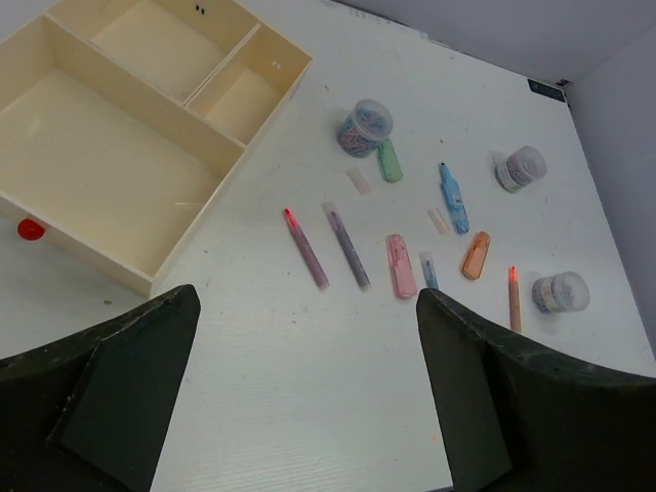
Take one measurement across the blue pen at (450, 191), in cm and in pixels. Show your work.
Real size ~ 11.5 cm
Endpoints: (442, 163), (463, 233)
Apparent size = sqrt((463 - 442)**2 + (233 - 163)**2) = 73 px
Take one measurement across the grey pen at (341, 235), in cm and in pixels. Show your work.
Real size ~ 12.1 cm
Endpoints: (326, 202), (367, 289)
Apparent size = sqrt((367 - 326)**2 + (289 - 202)**2) = 96 px
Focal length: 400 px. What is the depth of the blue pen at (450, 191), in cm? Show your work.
Depth = focal length * real size / apparent size = 400 * 11.5 / 73 = 63.0 cm
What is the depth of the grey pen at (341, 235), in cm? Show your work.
Depth = focal length * real size / apparent size = 400 * 12.1 / 96 = 50.4 cm
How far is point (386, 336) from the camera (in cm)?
48.6
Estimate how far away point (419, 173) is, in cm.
60.1
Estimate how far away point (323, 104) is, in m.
0.569
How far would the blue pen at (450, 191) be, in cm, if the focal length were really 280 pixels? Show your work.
Depth = focal length * real size / apparent size = 280 * 11.5 / 73 = 44.1 cm
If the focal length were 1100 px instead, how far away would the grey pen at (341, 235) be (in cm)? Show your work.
Depth = focal length * real size / apparent size = 1100 * 12.1 / 96 = 138.6 cm
